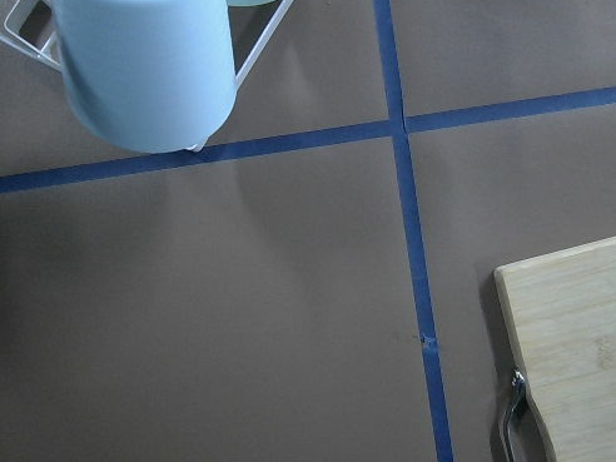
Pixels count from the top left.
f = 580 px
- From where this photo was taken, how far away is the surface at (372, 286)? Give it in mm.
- 350 mm
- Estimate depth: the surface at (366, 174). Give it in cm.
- 35.0 cm
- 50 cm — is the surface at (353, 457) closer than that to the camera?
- yes
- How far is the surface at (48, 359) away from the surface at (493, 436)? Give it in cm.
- 27.4 cm
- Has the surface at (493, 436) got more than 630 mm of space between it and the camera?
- no
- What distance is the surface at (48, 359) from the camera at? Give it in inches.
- 14.1 in
